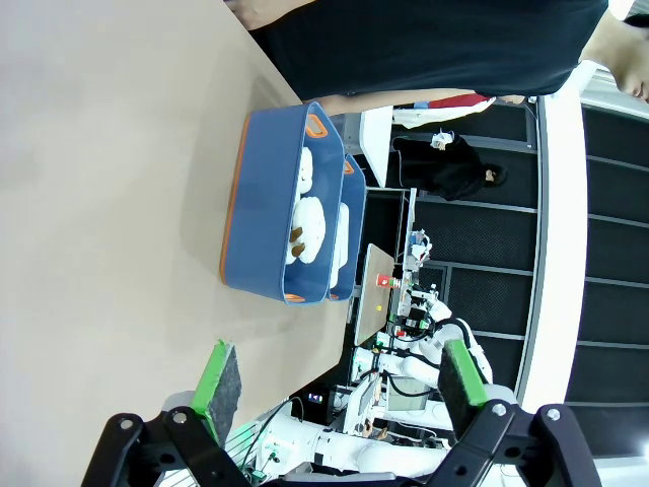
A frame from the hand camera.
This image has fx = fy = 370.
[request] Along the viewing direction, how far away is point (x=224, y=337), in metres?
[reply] Approximately 0.498 metres.
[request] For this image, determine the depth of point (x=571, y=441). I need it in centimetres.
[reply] Approximately 7.5 centimetres.
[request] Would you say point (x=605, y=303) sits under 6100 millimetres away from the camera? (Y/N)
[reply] Y.
